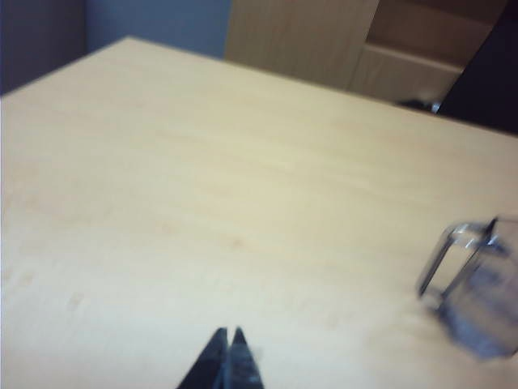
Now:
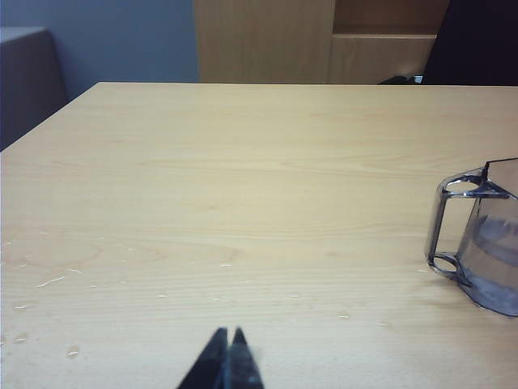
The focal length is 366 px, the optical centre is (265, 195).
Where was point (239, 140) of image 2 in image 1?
[257, 131]
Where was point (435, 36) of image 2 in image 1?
[461, 70]
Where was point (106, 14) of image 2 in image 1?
out of view
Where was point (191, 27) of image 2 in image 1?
[225, 1]
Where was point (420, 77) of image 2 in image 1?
[437, 107]
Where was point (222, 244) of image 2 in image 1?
[226, 231]
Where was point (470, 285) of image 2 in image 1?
[451, 319]
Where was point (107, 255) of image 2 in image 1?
[116, 217]
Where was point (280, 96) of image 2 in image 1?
[303, 96]
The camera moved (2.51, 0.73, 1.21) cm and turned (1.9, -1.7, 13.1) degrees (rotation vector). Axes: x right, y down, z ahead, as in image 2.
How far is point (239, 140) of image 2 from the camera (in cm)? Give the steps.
Match in image 1: (257, 131)
Lens distortion: small
With the camera's turn undone = (257, 131) rotated by (-1.9, 1.7, -13.1) degrees = (255, 146)
Parallax in x = 255 - 239 = 16 px
Pixels from centre = 255 - 265 = -10 px
Depth = (focal length · move right - pixels from centre · move ahead) / parallax = (366 · 2.51 - (-10) · 1.21) / 16 = (918.66 - (-12.1)) / 16 = 930.76 / 16 = 58.2 cm
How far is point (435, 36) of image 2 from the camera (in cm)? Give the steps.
Match in image 1: (461, 70)
Lens distortion: small
With the camera's turn undone = (461, 70) rotated by (-1.9, 1.7, -13.1) degrees = (440, 39)
Parallax in x = 440 - 435 = 5 px, too small to triangulate
Depth ≈ 141.6 cm
